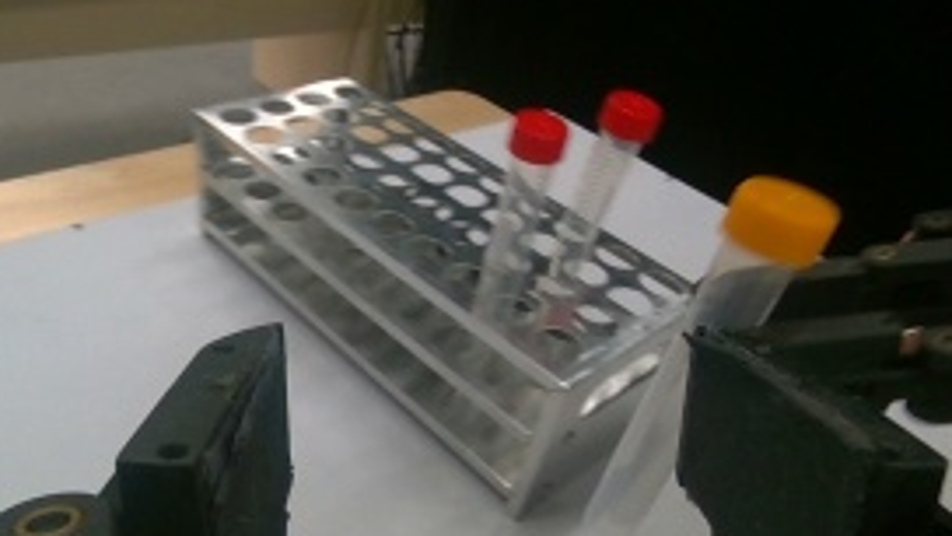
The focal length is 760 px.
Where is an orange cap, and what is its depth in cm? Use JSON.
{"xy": [782, 218], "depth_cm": 15.4}
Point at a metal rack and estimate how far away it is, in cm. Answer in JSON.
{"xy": [351, 201], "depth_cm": 33.7}
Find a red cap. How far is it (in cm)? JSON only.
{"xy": [540, 131], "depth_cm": 26.4}
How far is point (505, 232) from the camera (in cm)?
29.1
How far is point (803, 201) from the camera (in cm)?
15.8
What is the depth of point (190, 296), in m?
0.386
